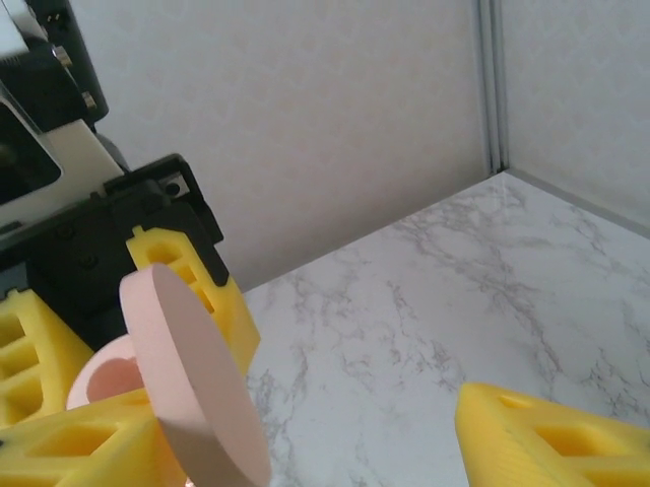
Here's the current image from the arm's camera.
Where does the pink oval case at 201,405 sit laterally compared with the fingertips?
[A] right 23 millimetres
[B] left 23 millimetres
[B]

